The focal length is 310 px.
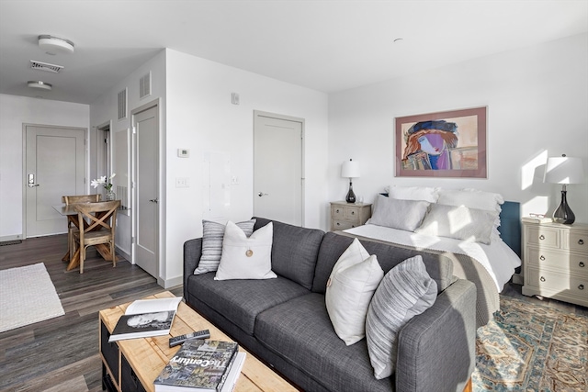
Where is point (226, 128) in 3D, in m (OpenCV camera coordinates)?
(-0.87, -0.86, 3.93)

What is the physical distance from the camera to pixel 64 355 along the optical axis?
7.01 ft

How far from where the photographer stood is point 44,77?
445 cm

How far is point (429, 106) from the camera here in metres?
4.10

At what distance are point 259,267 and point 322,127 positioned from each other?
3.54 meters

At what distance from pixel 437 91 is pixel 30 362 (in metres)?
4.84

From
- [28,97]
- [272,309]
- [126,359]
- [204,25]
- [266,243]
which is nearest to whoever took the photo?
[126,359]

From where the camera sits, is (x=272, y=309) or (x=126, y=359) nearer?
(x=126, y=359)

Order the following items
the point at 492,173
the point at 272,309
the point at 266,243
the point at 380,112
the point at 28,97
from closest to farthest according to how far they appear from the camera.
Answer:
the point at 272,309
the point at 266,243
the point at 492,173
the point at 380,112
the point at 28,97

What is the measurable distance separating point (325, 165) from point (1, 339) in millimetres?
4443

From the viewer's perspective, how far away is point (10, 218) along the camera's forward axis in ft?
18.2

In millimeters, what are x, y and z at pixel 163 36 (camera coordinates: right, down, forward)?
(-1306, -1594, 3051)

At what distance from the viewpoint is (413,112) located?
4250 mm

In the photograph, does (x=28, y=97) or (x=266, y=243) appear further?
(x=28, y=97)

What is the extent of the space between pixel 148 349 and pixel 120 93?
428 centimetres

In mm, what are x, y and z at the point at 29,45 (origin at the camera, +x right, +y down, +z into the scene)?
(-2838, -1619, 3287)

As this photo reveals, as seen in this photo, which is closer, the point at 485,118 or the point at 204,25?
the point at 204,25

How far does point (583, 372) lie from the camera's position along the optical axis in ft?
6.26

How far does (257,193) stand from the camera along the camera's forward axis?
14.3 ft

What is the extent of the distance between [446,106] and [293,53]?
6.80 feet

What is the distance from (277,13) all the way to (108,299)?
3141 mm

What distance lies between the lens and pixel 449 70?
3.88 meters

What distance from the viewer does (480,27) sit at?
2.87 meters
